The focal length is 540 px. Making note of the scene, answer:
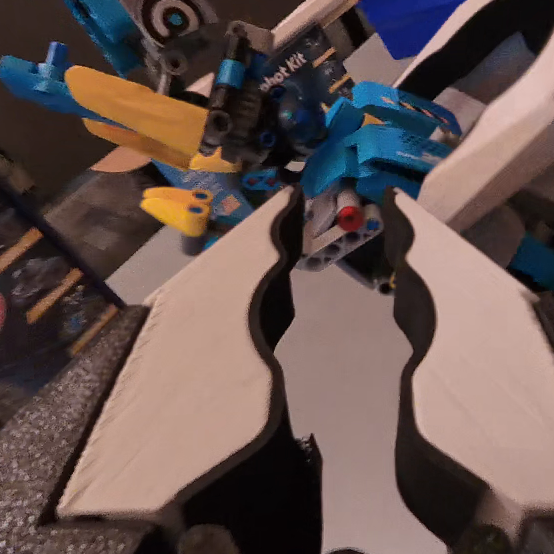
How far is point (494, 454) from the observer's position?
0.219 ft

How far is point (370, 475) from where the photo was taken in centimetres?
26.5

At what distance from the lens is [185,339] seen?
0.295 feet

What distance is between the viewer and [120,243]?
2.758 m
